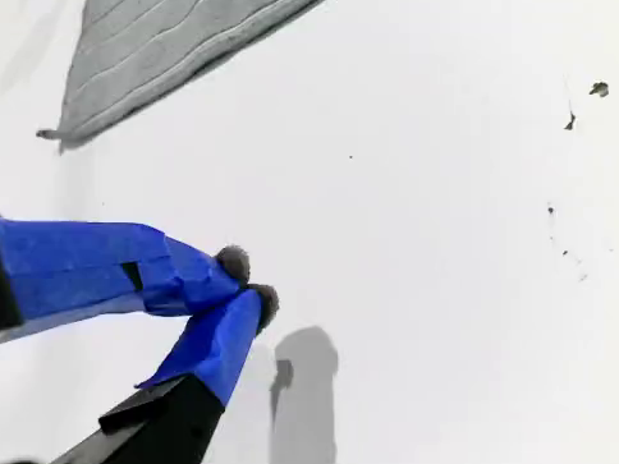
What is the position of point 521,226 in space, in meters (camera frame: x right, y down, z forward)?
(0.045, -0.001, 0.124)

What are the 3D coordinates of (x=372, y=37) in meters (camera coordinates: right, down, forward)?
(0.019, -0.058, 0.175)

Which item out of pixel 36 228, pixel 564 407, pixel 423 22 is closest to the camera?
pixel 36 228

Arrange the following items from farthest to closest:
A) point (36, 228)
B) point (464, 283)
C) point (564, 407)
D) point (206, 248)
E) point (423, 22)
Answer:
point (206, 248) → point (423, 22) → point (464, 283) → point (564, 407) → point (36, 228)

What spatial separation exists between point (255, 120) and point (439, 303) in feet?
0.336

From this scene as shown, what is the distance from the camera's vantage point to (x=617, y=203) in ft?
0.369

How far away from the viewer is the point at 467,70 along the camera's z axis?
14.7 cm

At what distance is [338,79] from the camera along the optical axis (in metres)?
0.179

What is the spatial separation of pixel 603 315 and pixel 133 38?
0.252m

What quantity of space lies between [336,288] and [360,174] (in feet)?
0.107

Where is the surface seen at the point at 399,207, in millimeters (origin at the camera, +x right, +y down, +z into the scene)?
(23, -6, 147)

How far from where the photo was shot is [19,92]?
400 millimetres

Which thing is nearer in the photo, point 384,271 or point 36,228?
point 36,228

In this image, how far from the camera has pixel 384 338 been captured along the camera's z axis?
0.138 meters

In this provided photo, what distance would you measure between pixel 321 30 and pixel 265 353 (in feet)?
0.353

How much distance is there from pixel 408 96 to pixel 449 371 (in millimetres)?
74

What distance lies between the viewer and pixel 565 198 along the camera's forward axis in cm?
11.9

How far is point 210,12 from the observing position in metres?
0.245

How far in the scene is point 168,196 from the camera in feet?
0.740

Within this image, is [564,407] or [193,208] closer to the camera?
[564,407]

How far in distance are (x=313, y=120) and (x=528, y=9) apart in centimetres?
6.8

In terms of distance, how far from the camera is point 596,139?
0.119 meters

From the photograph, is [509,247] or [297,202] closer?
[509,247]
